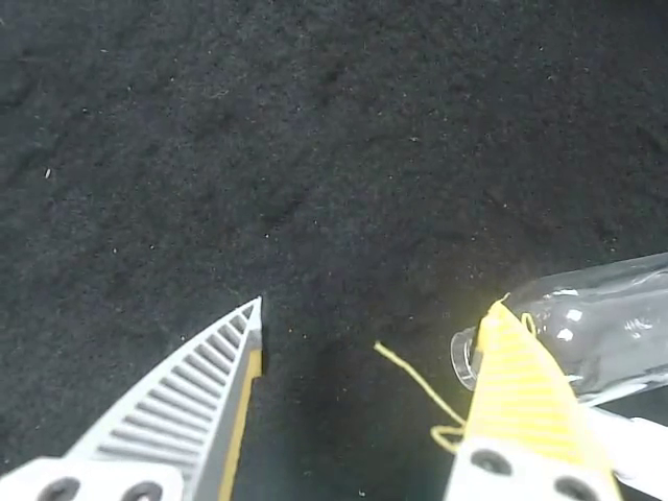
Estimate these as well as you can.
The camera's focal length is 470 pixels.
The camera sees pixel (488, 221) at a depth of 18.5 cm.
The Euclidean distance from pixel (488, 221) to pixel (87, 208) measures 15.2 cm.
The depth at pixel (87, 208) is 17.5 cm.
Looking through the camera, pixel (237, 85) is about 19.6 cm away.
The camera sees pixel (312, 138) at a depth of 18.9 cm.
